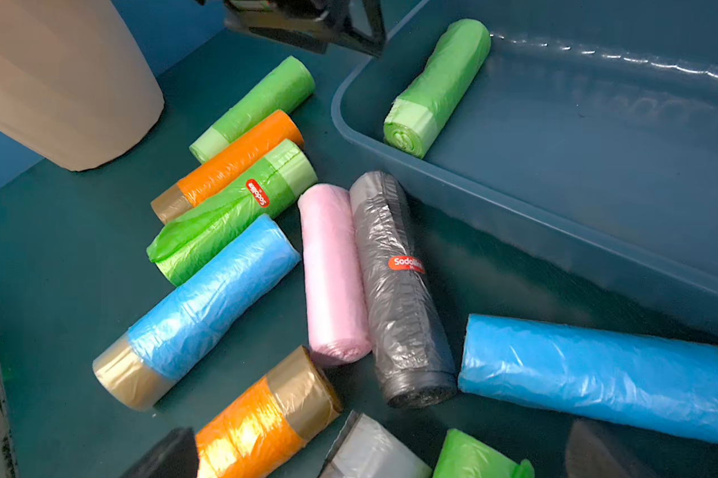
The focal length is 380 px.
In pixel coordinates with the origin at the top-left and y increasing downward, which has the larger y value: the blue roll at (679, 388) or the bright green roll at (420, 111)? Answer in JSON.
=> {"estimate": "the blue roll"}
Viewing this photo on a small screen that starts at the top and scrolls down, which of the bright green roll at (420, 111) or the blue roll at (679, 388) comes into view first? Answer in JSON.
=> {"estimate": "the bright green roll"}
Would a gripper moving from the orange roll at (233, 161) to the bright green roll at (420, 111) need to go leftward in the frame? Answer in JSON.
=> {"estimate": "no"}
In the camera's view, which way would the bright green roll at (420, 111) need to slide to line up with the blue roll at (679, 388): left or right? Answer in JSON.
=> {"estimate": "right"}
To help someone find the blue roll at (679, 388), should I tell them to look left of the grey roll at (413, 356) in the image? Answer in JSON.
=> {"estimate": "no"}
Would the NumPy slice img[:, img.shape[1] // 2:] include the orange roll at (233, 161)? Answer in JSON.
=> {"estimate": "no"}
